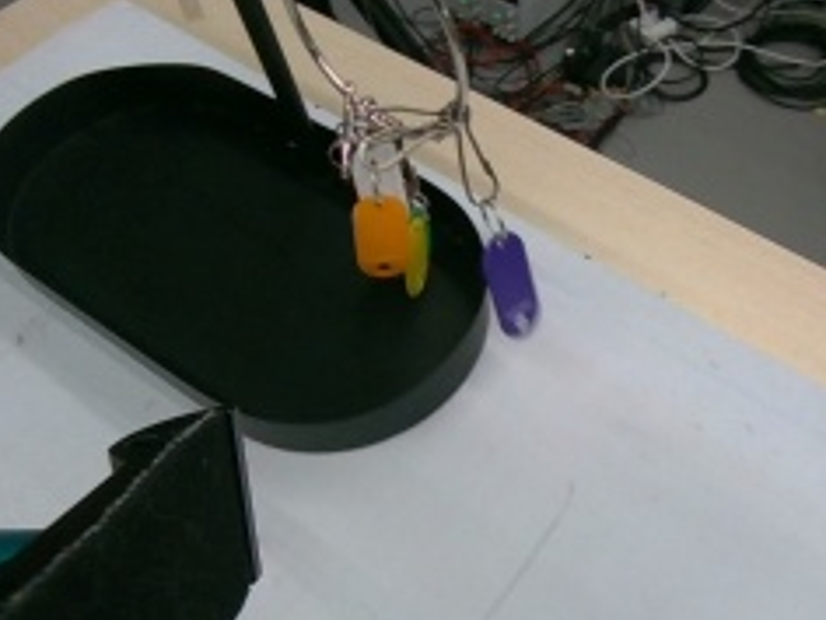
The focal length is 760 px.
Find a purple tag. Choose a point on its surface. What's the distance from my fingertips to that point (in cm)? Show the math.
Where the fingertips would meet: at (590, 460), depth ≈ 11.2 cm
Purple tag: at (502, 260), depth ≈ 33.9 cm
Ahead = object depth - fingertip depth = 33.9 - 11.2 = 22.7 cm
Right of the fingertips ≈ -2.1 cm
Down from the fingertips ≈ -7.2 cm
Total distance = sqrt(ahead^2 + right^2 + down^2) = sqrt(22.7^2 + (-2.1)^2 + (-7.2)^2) = 23.9 cm
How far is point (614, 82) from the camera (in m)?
1.37
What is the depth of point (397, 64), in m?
0.50
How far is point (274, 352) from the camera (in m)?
0.37
